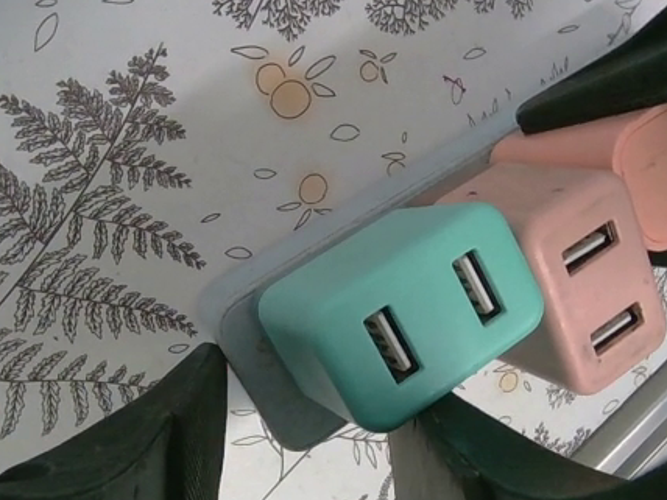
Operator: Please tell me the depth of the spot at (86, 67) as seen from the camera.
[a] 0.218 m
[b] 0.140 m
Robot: [b]
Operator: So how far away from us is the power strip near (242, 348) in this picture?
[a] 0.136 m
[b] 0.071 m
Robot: [a]
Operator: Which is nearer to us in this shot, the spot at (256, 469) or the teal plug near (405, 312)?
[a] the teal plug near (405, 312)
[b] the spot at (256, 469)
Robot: [a]
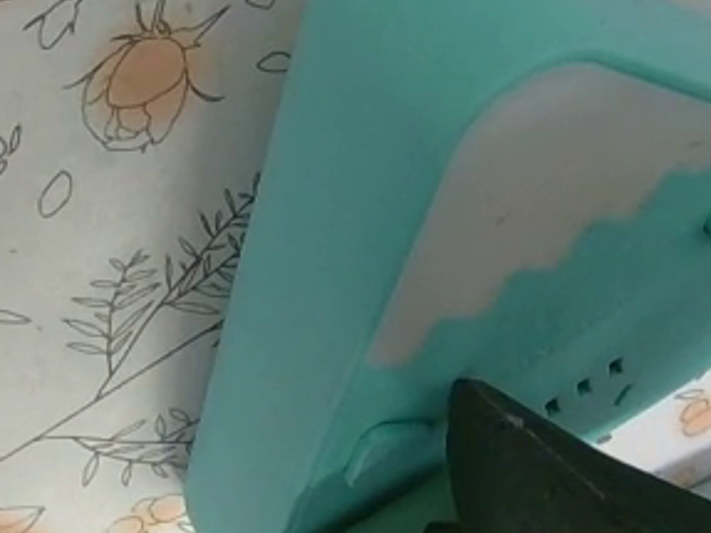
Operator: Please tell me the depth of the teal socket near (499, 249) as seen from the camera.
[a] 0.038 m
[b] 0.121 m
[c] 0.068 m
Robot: [b]
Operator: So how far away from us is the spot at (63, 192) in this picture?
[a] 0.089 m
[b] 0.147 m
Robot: [b]
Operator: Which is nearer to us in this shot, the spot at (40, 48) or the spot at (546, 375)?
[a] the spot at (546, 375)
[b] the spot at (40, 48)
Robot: [b]
